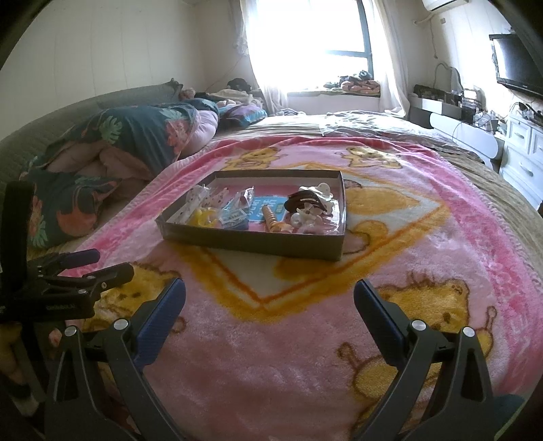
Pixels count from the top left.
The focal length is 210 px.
Is the spot at pixel 209,104 more remote from the camera than the spot at pixel 331,310? (yes/no) yes
What depth would a depth sensor at the camera report for the spot at pixel 272,90 (inches)? Leave out the unit. 93.4
The spot at pixel 221,135 or the spot at pixel 133,117, farther from camera? spot at pixel 221,135
